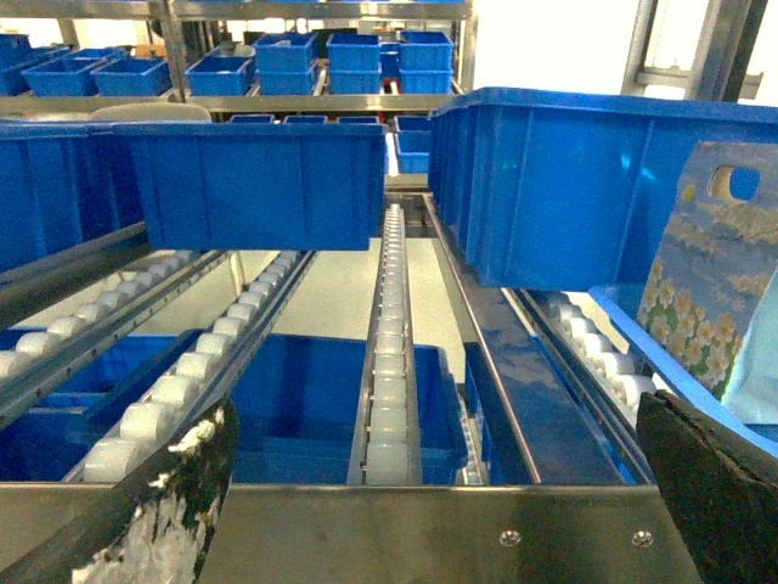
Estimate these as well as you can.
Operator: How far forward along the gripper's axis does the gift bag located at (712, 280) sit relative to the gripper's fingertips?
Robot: Around 18.6 centimeters.
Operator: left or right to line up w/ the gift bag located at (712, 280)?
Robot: Right.
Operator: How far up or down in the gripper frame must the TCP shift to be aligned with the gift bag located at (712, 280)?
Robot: Down 7.0 centimeters.
